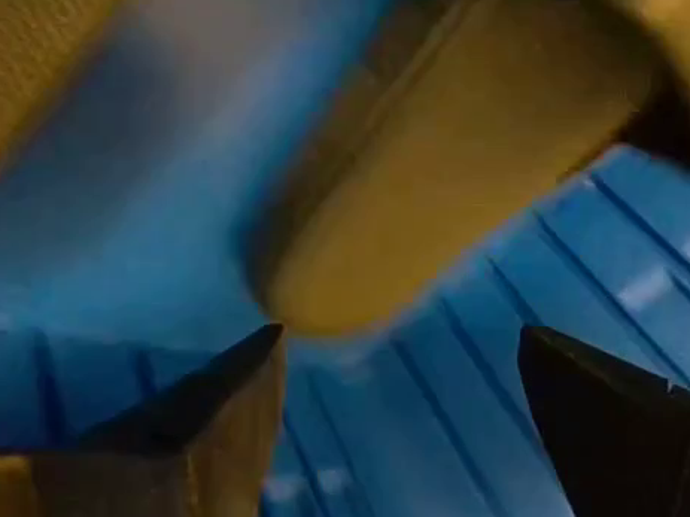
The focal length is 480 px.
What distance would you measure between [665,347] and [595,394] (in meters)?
0.157

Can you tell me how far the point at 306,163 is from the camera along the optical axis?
0.145 m

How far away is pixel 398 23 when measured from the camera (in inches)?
4.80

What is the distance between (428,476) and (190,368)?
123mm

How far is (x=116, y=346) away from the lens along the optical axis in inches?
6.56

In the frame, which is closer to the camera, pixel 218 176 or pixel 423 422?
pixel 218 176

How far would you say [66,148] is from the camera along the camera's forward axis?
114 mm

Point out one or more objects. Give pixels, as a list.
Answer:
- light slide [455,158]

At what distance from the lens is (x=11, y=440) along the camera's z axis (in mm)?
118

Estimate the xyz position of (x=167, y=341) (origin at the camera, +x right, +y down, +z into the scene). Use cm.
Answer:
(-6.6, 3.1, 18.3)

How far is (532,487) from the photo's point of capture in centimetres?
20.7

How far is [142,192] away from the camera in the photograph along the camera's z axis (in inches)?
5.21

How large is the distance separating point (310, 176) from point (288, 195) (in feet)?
0.039

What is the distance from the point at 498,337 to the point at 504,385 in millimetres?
23

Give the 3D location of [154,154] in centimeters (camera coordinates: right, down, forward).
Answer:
(-4.8, -2.6, 12.5)

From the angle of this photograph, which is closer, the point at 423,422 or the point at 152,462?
the point at 152,462

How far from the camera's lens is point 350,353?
25.8cm
